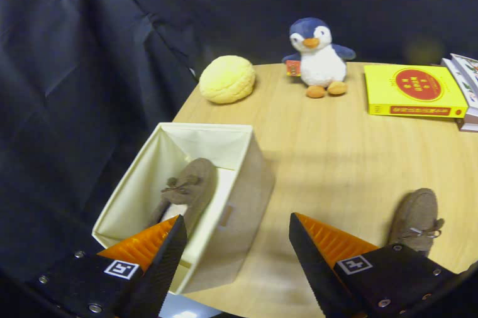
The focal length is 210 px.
### If the plush penguin at pixel (319, 57) got shoved away from the round yellow bun-like toy at pixel (226, 79), would it move to the right from the camera's view?
yes

### After the wrist spins the camera half a turn around its viewing axis, where would the plush penguin at pixel (319, 57) be relative to the round yellow bun-like toy at pixel (226, 79): right or left?
left

